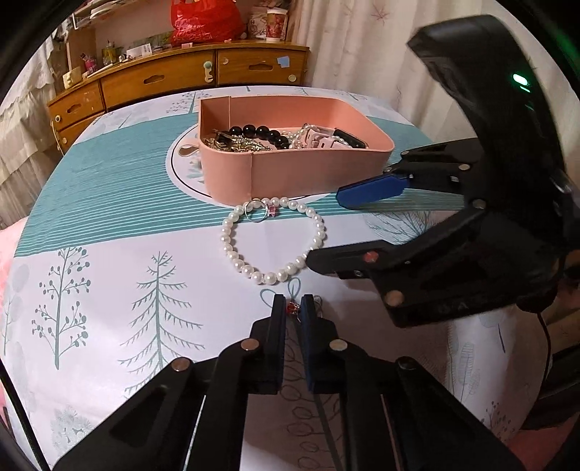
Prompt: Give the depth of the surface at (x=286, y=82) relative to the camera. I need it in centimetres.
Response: Approximately 71.4 cm.

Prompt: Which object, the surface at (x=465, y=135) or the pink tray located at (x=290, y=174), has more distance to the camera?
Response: The surface at (x=465, y=135), by depth.

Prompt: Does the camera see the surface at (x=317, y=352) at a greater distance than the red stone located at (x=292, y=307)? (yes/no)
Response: no

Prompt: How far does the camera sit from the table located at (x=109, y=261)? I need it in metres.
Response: I'd estimate 0.128 m.

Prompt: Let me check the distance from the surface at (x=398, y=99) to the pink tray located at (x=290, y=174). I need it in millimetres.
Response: Roughly 444 mm.

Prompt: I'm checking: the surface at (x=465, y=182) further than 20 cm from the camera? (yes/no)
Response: no

